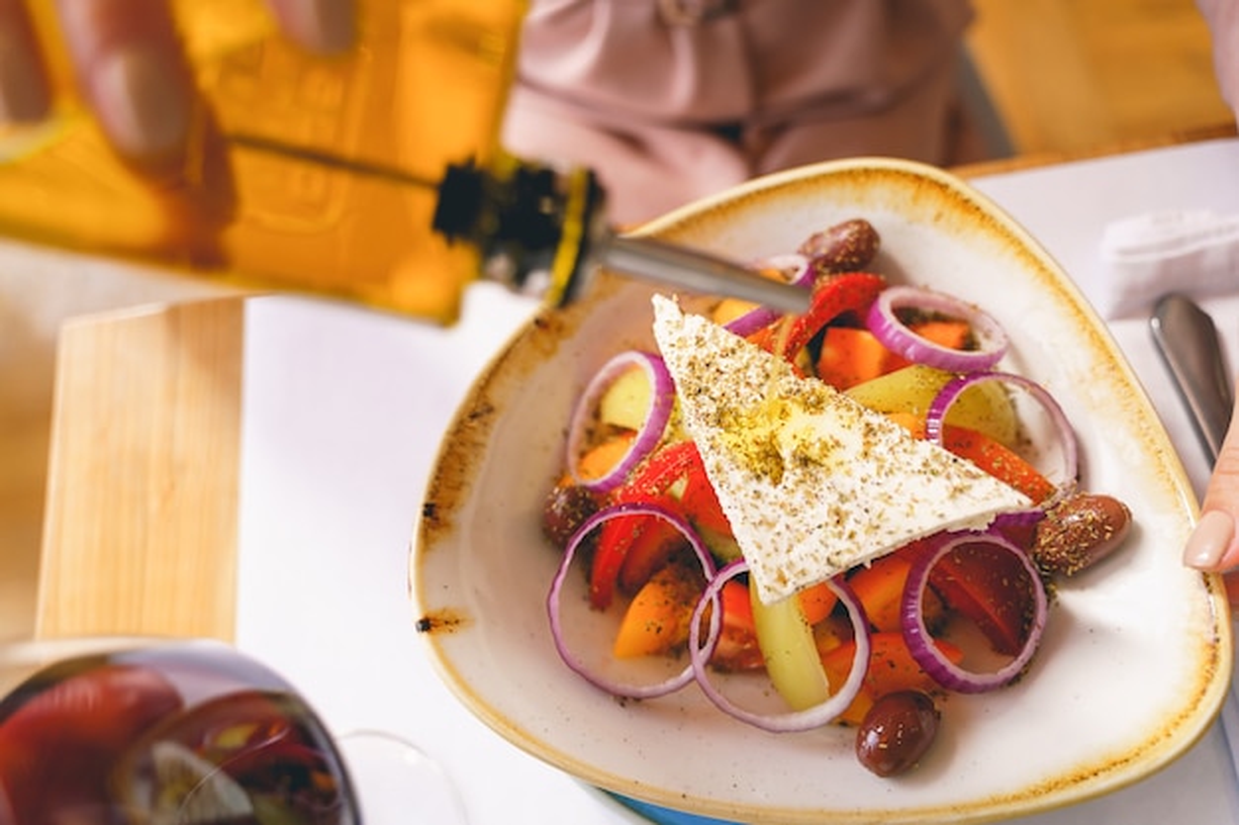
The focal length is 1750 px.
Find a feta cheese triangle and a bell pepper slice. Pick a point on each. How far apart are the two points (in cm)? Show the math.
Feta cheese triangle: at (812, 461), depth ≈ 50.3 cm
Bell pepper slice: at (644, 533), depth ≈ 52.2 cm
Gap in the image plane ≈ 5.3 cm
Depth gap = 52.2 − 50.3 = 1.9 cm
Straight-line distance = √(gap in the image plane² + depth gap²) = √(5.3² + 1.9²) = 5.6 cm
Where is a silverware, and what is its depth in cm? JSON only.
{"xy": [1196, 366], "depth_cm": 54.8}
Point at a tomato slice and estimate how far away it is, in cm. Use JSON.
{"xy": [988, 592], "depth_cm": 50.1}
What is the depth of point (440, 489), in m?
0.522
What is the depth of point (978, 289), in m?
0.550
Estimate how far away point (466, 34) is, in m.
0.386
